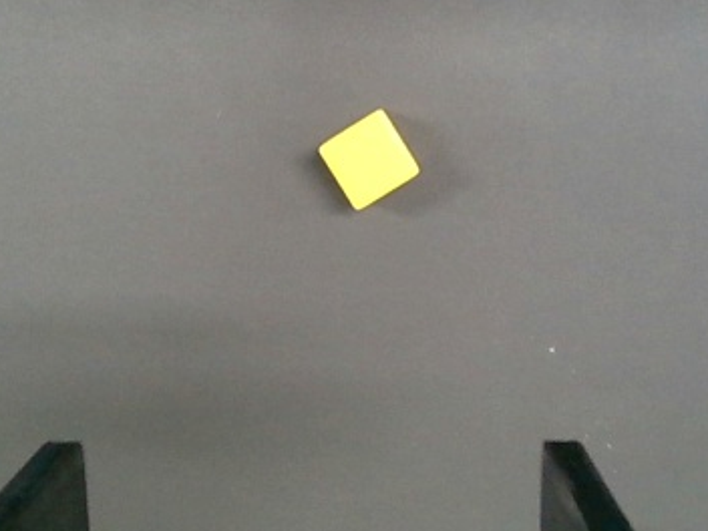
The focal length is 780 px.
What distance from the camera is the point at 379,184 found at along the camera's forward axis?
1.686 ft

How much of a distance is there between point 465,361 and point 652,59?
25.6 centimetres

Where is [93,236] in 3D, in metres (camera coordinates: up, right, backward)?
(0.022, -0.195, -0.580)

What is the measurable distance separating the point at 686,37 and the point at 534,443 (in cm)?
31.7

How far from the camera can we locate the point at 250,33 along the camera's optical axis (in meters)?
0.545

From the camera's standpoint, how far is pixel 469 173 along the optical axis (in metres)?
0.560

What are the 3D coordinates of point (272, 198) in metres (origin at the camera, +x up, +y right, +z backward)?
(0.050, -0.060, -0.569)

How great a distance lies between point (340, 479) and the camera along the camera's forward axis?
24.11 inches

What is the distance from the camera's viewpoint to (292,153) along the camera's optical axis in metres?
0.561

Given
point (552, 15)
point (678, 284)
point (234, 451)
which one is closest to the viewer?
point (552, 15)

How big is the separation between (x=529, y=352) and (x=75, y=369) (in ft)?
1.129

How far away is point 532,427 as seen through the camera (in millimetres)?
598

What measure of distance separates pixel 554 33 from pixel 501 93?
0.056m

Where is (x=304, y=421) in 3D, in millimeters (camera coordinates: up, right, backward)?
(-117, -37, -604)

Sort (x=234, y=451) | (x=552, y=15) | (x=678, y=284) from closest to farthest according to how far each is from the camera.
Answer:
(x=552, y=15)
(x=678, y=284)
(x=234, y=451)

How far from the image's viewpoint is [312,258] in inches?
22.72

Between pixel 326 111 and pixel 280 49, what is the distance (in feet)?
0.182

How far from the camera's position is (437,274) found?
1.890ft

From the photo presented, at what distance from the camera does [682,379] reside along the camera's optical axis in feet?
1.919

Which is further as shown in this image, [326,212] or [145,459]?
[145,459]

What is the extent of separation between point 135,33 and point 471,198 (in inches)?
10.65

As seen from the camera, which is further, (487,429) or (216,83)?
(487,429)

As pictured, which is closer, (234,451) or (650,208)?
(650,208)
